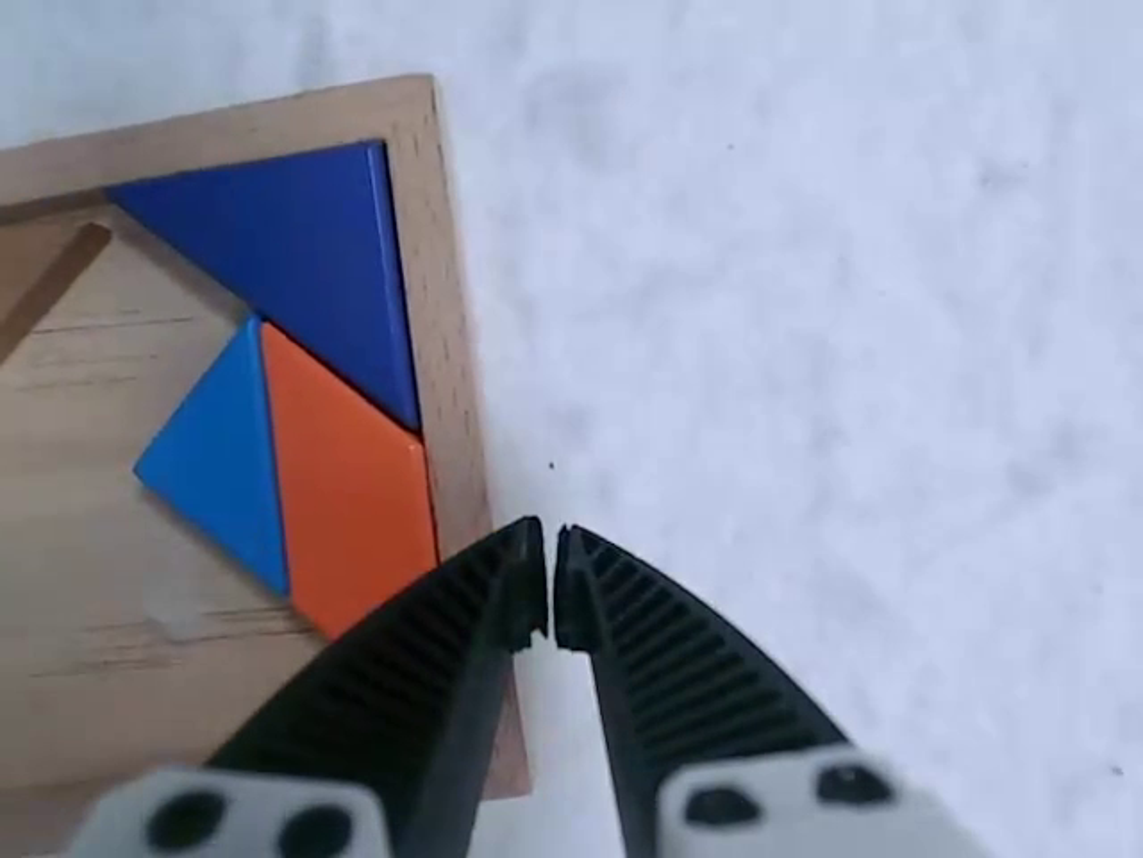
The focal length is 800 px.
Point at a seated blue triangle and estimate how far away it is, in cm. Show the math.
Pixel: (295, 231)
Edges: (261, 311), (383, 153)
Span in the image = √((383 − 261)² + (311 − 153)²) = 200 px
True span ≈ 3.3 cm
Depth = focal length × true span ÷ span in the image = 800 × 3.3 ÷ 200 = 13.2 cm
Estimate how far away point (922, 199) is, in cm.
13.8
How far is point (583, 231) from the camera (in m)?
0.141
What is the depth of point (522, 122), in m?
0.142
